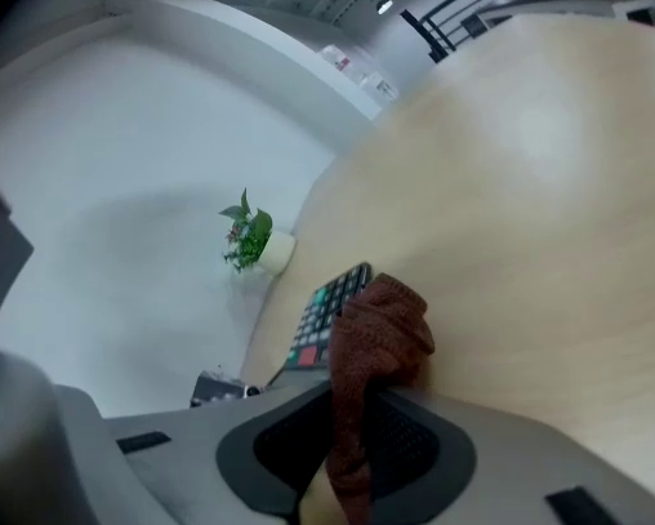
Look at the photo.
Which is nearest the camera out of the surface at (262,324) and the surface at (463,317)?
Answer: The surface at (463,317).
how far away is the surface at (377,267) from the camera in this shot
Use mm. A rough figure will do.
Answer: 207 millimetres.
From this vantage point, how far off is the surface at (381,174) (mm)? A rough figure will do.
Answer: 321 millimetres.
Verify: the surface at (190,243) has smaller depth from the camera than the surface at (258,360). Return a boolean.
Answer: False
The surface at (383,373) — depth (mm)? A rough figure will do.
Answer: 85 millimetres.
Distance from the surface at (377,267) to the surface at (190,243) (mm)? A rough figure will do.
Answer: 582 millimetres.
